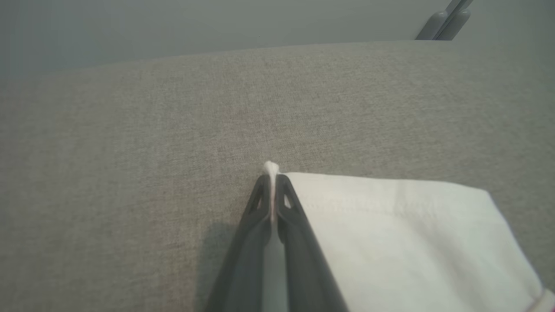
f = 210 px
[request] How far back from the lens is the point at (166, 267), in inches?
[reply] It's 3.2 in away.
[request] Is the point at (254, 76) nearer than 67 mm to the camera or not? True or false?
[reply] false
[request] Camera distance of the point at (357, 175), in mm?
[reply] Roughly 110 mm.
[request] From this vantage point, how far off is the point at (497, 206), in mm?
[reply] Roughly 113 mm.
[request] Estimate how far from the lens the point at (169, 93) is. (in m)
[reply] It's roughly 0.124 m from the lens.
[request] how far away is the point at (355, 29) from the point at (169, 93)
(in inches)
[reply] approx 18.8 in
